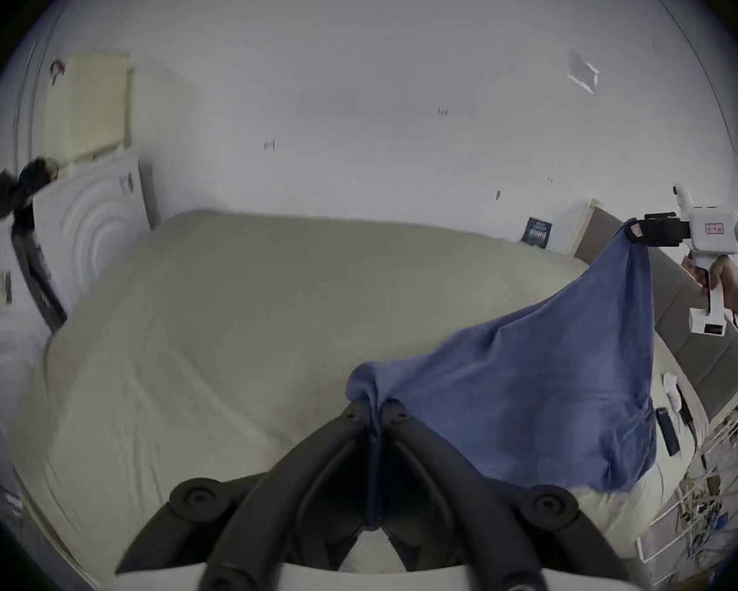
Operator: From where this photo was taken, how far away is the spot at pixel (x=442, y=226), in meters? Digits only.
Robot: 1.034
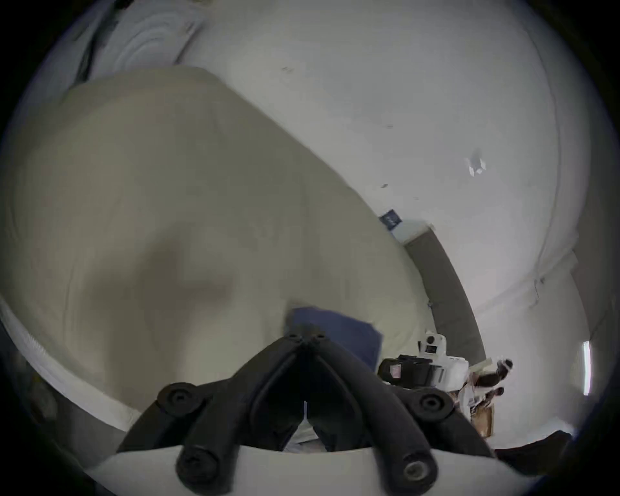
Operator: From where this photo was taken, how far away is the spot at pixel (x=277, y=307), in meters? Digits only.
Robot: 0.272
